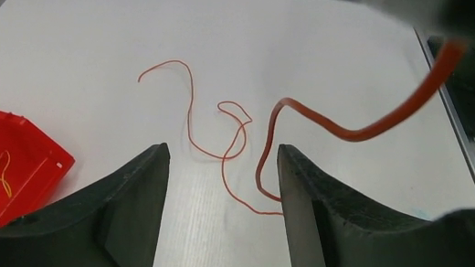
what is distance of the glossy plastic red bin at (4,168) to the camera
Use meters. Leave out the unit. 0.389
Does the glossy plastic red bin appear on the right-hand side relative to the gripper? No
